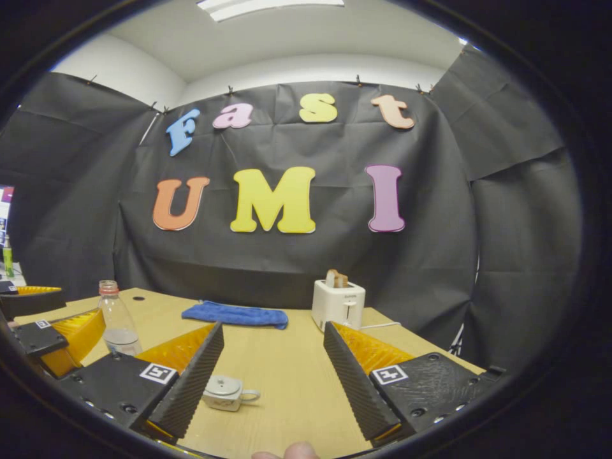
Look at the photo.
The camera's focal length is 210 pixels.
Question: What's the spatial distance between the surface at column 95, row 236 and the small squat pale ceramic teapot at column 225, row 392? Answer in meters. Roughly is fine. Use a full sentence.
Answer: The distance of the surface at column 95, row 236 from the small squat pale ceramic teapot at column 225, row 392 is about 1.33 meters.

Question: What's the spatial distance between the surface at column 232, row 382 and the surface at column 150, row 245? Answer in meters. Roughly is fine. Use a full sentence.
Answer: The distance of the surface at column 232, row 382 from the surface at column 150, row 245 is about 1.01 meters.

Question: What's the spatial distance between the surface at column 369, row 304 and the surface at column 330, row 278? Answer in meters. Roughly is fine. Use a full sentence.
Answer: The distance of the surface at column 369, row 304 from the surface at column 330, row 278 is about 0.29 meters.

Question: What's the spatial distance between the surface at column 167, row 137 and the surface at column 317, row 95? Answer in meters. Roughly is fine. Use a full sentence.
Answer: The distance of the surface at column 167, row 137 from the surface at column 317, row 95 is about 1.05 meters.

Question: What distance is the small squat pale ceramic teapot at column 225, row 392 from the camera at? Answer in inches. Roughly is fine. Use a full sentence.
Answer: Relative to the camera, the small squat pale ceramic teapot at column 225, row 392 sits at a depth of 7 inches.

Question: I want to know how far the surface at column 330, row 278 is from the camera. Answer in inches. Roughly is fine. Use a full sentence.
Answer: The camera is separated from the surface at column 330, row 278 by 27 inches.

